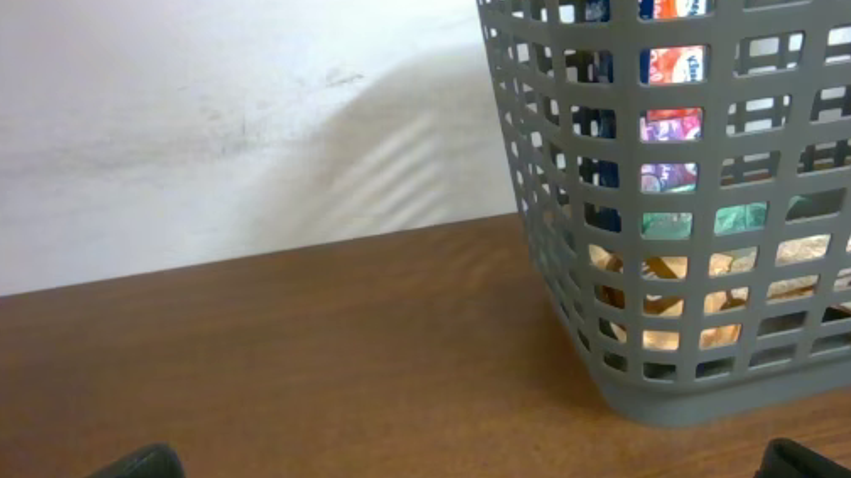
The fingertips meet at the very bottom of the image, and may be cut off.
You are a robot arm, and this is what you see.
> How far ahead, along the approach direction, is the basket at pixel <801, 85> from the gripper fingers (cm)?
14.4 cm
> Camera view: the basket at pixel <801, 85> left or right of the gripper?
Right
